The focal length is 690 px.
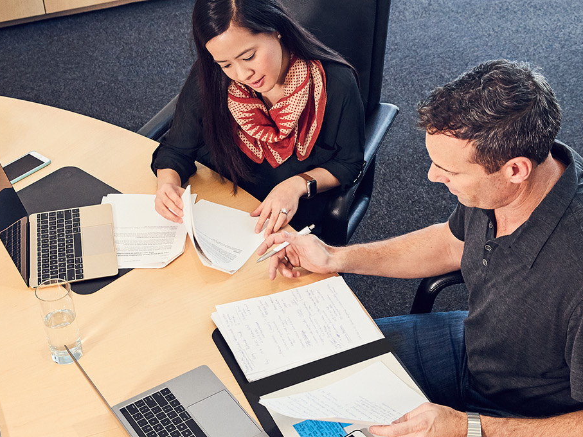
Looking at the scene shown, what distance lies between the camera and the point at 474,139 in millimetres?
1172

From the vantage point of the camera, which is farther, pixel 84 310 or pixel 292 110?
pixel 292 110

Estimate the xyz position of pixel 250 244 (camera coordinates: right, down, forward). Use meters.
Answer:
(-0.09, 0.06, 1.53)

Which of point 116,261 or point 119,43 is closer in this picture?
point 116,261

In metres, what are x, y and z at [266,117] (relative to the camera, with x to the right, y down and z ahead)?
(-0.06, -0.26, 1.76)

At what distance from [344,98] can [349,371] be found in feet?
2.49

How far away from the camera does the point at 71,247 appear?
152cm

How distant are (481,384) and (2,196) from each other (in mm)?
1085

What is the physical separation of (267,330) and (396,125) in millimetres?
2053

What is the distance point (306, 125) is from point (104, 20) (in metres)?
2.71

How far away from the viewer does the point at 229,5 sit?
1.54m

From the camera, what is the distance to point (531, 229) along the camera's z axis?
1.21 metres

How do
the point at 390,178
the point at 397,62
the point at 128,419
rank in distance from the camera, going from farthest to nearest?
the point at 397,62 → the point at 390,178 → the point at 128,419

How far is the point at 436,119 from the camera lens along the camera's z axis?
1.21 meters

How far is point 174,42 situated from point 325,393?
3.03m

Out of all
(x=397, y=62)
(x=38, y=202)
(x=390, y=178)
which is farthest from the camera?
(x=397, y=62)

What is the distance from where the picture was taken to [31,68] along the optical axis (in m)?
3.58

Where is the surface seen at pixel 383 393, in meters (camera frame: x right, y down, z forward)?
(0.16, 0.30, 1.19)

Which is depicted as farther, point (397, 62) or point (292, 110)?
point (397, 62)

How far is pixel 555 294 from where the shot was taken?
1.17m

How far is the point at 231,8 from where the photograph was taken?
5.07 ft

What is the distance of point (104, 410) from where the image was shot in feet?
3.87

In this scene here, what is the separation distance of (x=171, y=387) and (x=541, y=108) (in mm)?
792
